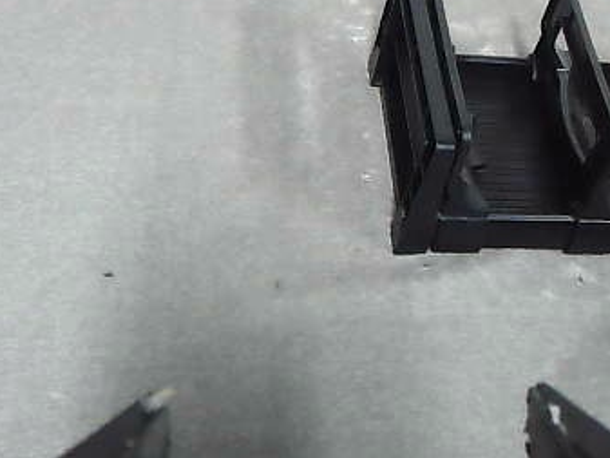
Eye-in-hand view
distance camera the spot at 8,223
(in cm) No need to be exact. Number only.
37
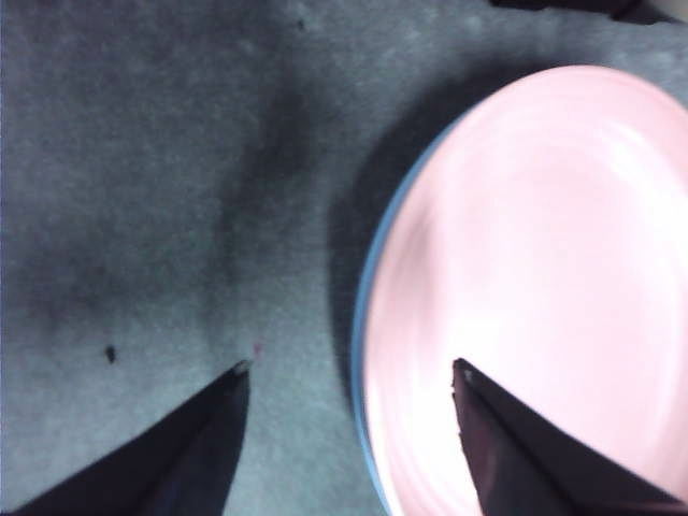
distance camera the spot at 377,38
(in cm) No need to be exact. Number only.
18
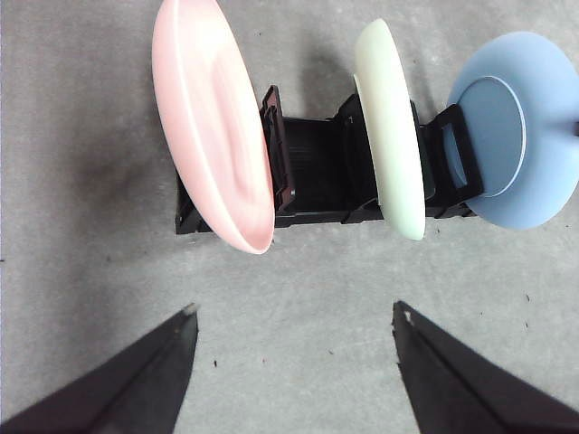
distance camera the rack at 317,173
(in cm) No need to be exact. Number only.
43
